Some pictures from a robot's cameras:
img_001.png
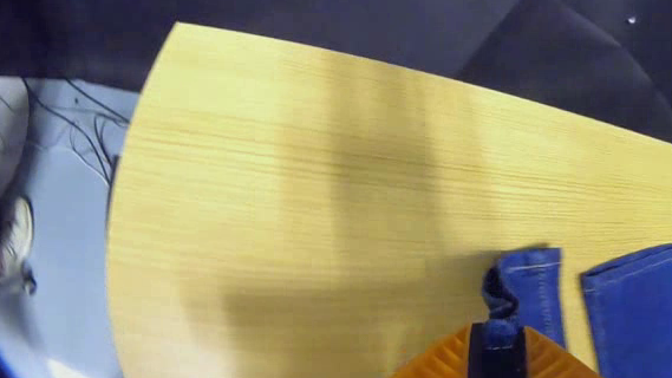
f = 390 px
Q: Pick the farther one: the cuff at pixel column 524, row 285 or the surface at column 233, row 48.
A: The surface at column 233, row 48
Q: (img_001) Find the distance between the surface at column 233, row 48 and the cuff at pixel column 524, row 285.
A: Around 11 inches
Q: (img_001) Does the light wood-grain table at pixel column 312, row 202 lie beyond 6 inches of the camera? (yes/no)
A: Yes
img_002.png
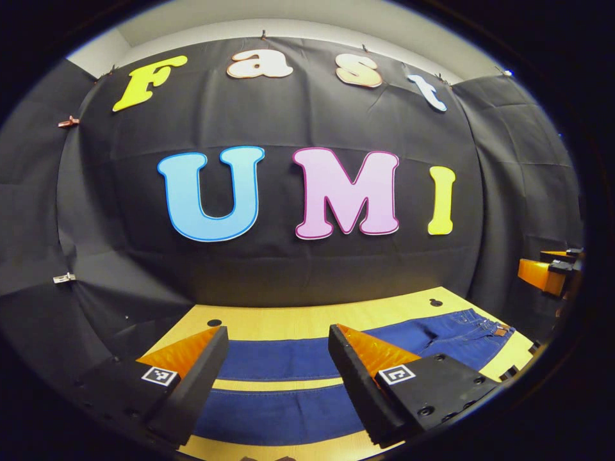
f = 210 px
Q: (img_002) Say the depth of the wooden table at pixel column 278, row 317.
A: Around 26 inches
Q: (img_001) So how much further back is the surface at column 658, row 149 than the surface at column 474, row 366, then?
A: Around 8 inches
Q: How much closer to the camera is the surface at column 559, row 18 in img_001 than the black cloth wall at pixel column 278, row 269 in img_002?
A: 8 inches
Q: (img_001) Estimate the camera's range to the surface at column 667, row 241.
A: Around 11 inches
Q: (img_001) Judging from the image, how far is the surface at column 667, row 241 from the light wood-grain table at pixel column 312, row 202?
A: Around 14 inches
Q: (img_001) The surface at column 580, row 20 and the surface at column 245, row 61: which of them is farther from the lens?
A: The surface at column 580, row 20
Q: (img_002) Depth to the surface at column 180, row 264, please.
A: Around 24 inches
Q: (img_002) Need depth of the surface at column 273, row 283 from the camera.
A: Around 26 inches
